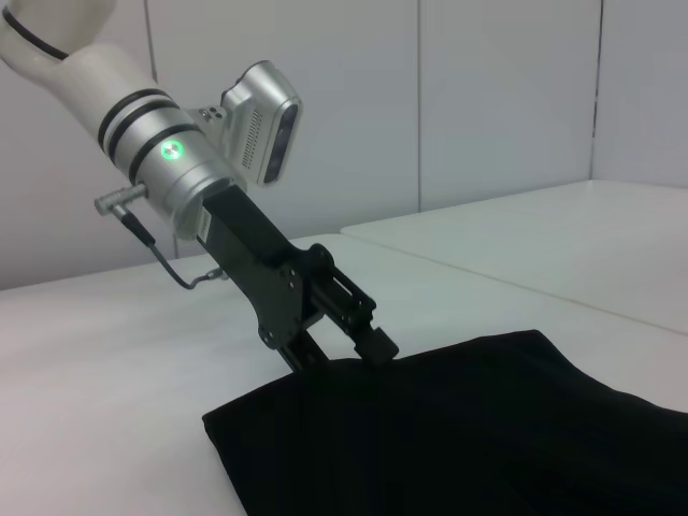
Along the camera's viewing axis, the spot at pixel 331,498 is 32.9 cm out.
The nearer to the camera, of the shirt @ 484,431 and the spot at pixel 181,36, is the shirt @ 484,431.
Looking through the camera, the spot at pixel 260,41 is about 88.4 cm away.
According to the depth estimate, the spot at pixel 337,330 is 55.4 cm from the camera.
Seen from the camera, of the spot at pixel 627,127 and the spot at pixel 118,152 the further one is the spot at pixel 627,127.
